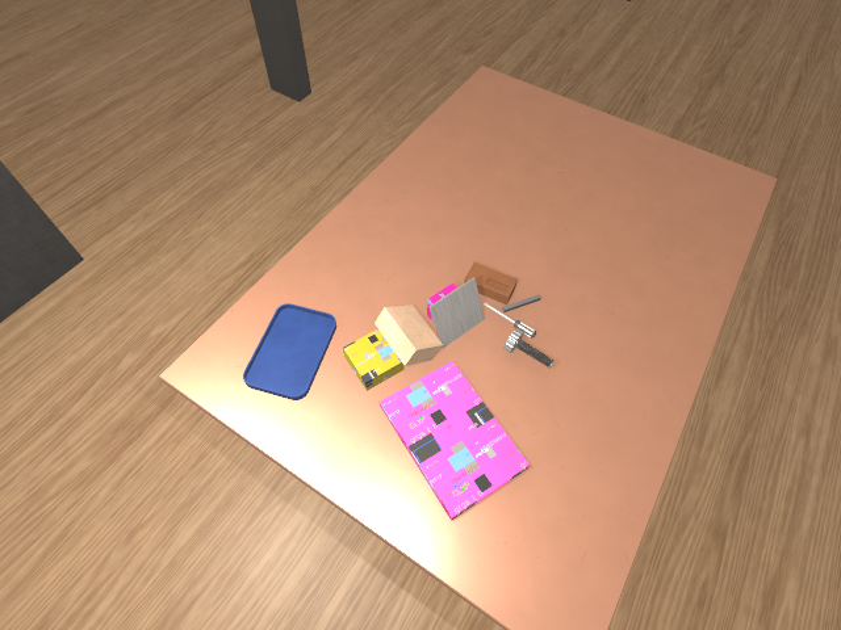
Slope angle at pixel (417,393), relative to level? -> 0°
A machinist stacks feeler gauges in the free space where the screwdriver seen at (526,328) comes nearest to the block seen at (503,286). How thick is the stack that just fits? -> 0.8 inches
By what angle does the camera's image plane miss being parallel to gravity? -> 57°
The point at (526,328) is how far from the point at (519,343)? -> 1.8 inches
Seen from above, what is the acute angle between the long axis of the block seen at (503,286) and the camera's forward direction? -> 66°
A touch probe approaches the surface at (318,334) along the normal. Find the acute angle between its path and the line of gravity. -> 1°
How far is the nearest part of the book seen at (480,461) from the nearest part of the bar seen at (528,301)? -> 6.4 inches
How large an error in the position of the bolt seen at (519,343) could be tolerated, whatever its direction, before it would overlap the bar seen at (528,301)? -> 2.3 inches
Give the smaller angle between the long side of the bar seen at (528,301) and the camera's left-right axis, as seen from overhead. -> 22°
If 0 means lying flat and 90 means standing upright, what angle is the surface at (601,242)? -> 0°
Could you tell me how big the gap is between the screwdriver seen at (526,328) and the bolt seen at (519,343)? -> 0.6 inches
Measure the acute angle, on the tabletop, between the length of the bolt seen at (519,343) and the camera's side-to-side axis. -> 37°
